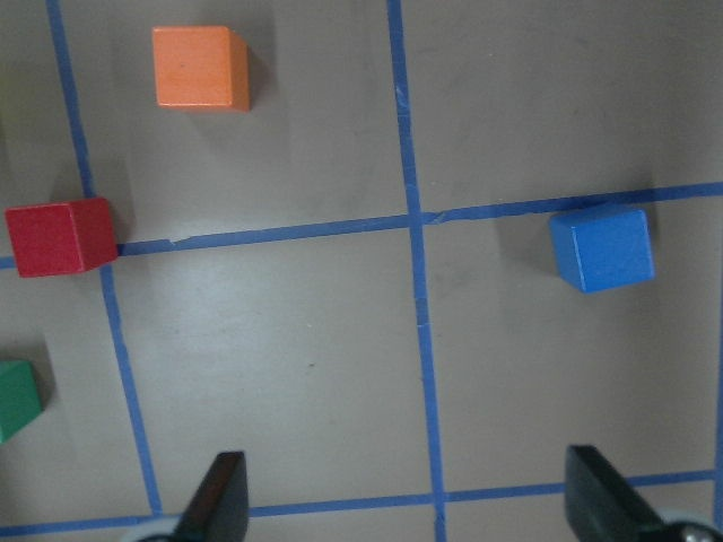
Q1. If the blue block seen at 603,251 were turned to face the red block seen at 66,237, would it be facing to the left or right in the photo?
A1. left

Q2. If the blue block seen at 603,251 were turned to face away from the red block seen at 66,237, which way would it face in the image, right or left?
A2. right

